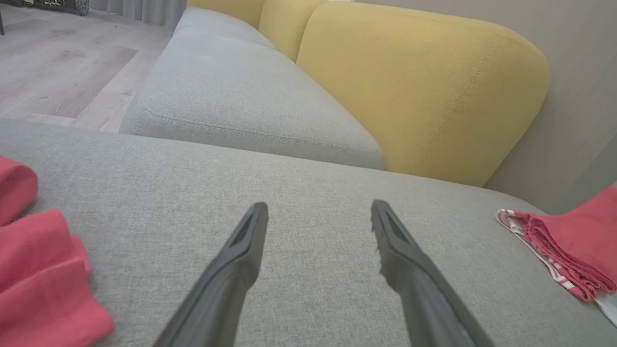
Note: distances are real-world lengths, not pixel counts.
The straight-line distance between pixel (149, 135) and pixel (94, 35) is 2.138 m.
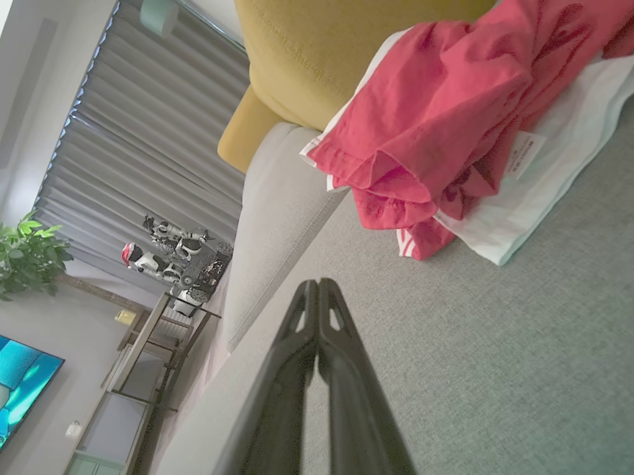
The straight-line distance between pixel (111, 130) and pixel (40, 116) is 0.598 m.
